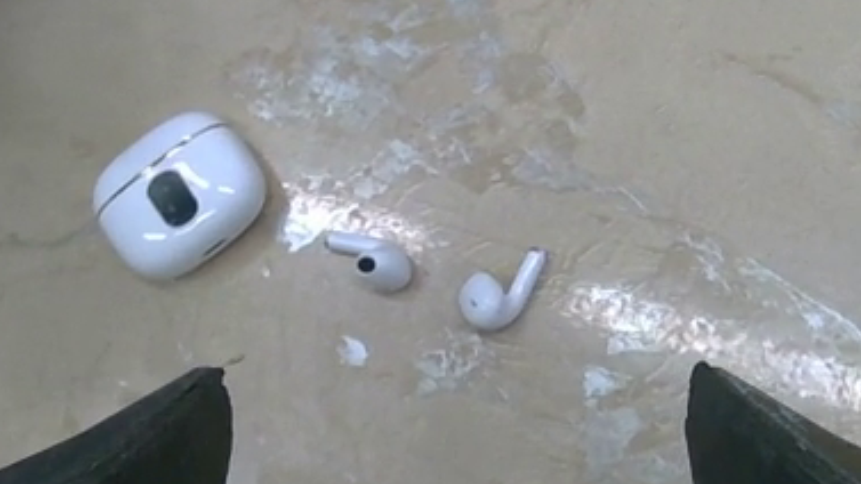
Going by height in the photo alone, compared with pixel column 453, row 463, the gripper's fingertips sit higher.
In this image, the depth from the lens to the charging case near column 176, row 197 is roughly 0.280 meters.
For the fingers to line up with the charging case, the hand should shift 0.088 meters to the left.
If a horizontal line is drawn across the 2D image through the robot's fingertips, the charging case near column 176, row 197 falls above it.
